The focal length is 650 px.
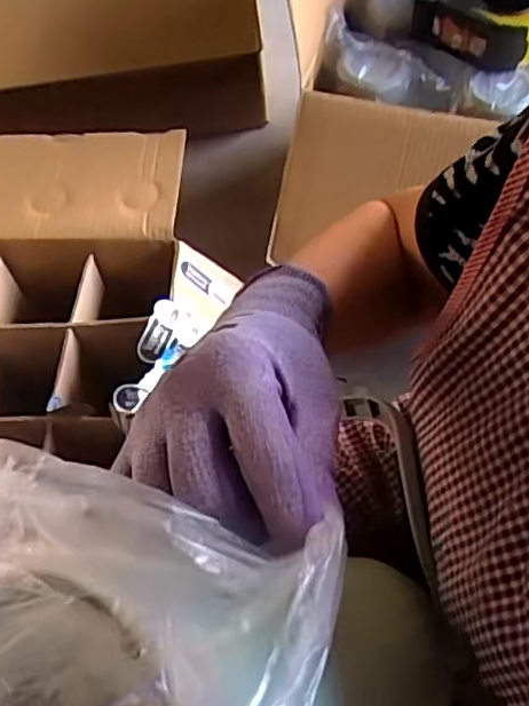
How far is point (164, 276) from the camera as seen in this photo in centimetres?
84.1

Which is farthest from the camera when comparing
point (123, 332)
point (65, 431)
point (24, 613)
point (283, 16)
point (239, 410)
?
point (283, 16)

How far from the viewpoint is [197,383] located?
0.822 ft

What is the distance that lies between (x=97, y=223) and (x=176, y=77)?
0.439m

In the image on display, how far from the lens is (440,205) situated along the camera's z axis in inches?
14.84

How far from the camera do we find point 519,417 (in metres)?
0.303

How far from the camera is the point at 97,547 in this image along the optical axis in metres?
0.220

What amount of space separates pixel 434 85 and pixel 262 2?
48.4cm

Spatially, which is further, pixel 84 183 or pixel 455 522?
pixel 84 183

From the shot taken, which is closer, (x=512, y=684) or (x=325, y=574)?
(x=325, y=574)

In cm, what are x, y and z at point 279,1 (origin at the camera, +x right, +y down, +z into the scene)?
(2.8, -62.0, 116.2)

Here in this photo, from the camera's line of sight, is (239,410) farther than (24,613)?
Yes

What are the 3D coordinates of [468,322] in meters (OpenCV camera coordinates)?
(0.105, -0.016, 0.330)

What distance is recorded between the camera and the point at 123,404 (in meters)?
0.668

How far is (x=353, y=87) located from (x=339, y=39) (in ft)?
0.213

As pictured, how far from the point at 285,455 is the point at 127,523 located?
0.194ft

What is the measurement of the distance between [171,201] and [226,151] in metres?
0.547

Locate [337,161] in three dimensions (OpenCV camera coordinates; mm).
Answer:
(92, -241, 823)

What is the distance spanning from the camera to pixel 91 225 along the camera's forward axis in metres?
0.791

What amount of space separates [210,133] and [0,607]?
1.186 meters

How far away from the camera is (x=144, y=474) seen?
0.828 ft

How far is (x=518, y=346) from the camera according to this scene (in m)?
0.309

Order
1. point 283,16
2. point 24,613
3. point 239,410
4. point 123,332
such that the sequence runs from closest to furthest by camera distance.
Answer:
point 24,613 → point 239,410 → point 123,332 → point 283,16
